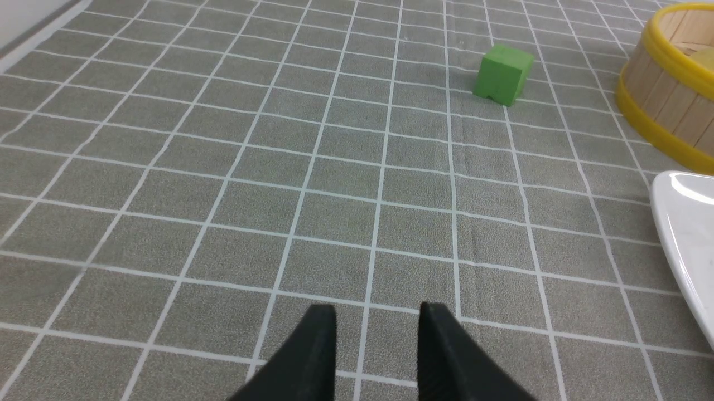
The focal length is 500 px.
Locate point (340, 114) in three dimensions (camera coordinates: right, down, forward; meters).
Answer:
(-0.016, -0.073, 0.396)

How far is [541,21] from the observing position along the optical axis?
1.945 feet

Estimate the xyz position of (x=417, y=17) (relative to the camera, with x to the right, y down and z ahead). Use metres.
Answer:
(0.063, -0.210, 0.559)

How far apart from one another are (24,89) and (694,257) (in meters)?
0.468

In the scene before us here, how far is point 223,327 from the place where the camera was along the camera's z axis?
0.245 m

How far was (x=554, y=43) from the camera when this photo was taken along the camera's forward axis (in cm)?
54.7

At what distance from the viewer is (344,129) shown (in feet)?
1.248

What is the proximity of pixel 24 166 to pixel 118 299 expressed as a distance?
12.8cm

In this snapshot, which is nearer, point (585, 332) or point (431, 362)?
point (431, 362)

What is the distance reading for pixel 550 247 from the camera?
0.311 m

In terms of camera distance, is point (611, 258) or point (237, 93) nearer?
point (611, 258)

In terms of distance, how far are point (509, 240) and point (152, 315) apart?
20.6 cm

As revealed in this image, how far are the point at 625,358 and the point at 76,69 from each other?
16.87 inches

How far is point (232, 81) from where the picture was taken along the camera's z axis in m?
0.413

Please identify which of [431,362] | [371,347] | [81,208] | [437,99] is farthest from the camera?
[437,99]

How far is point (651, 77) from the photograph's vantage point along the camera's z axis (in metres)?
0.407

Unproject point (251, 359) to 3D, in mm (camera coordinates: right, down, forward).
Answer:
(-50, 71, 235)

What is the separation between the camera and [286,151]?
35.3 centimetres

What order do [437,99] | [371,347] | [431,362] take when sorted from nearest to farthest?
[431,362] → [371,347] → [437,99]

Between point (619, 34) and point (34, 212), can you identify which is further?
point (619, 34)

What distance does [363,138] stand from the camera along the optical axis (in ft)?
1.229

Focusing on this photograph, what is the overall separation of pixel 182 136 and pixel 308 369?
0.302 m

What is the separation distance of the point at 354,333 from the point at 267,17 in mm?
379
